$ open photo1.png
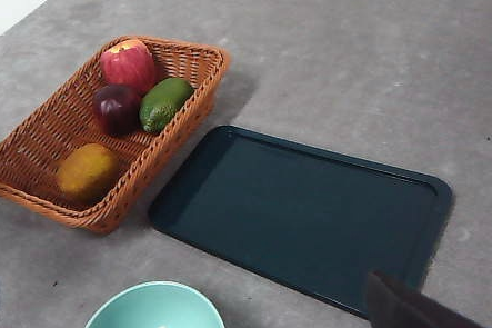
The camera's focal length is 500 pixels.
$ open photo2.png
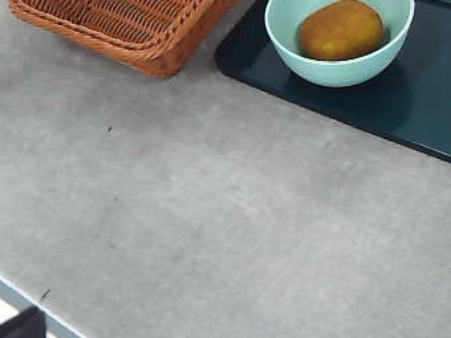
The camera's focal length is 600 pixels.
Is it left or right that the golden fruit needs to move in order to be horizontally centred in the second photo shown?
Left
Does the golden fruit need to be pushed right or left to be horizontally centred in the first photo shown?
Right
